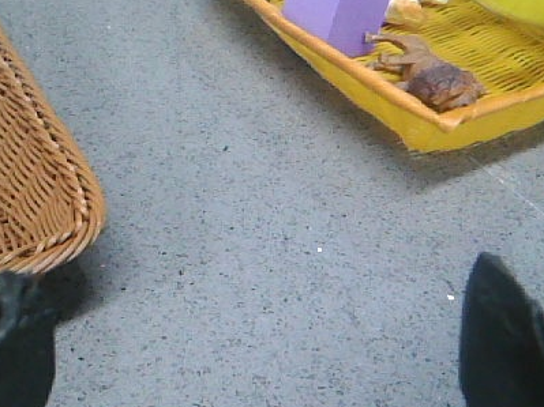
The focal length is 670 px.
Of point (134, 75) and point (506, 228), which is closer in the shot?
point (506, 228)

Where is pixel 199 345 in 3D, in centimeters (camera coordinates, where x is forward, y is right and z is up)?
(34.9, -3.7, -7.3)

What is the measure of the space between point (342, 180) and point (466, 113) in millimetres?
94

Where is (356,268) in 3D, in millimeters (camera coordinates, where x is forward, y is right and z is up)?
(397, 50, -39)

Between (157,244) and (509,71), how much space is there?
13.56 inches

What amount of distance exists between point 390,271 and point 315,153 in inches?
4.46

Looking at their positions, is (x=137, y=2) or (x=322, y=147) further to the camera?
(x=137, y=2)

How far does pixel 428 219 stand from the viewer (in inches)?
16.99

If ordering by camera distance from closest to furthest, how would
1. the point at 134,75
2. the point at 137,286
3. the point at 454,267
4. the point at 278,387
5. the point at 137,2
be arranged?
the point at 278,387
the point at 137,286
the point at 454,267
the point at 134,75
the point at 137,2

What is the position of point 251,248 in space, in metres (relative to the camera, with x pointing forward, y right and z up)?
(0.402, -0.012, -0.027)

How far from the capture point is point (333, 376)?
1.123 ft

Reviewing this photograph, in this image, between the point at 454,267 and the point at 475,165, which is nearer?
the point at 454,267

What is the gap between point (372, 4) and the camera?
0.525 m

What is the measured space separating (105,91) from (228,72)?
0.099m

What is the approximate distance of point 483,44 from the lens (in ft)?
1.954

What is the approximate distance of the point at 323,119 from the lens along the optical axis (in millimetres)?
501

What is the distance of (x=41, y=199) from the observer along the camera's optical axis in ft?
1.177

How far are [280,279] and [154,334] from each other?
0.078 meters

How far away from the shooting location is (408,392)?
1.113 feet

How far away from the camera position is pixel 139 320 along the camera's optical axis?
0.357m

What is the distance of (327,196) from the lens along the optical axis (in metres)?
0.439

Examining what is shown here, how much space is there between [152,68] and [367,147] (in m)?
0.186

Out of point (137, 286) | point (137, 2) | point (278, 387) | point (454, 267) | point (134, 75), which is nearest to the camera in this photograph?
point (278, 387)
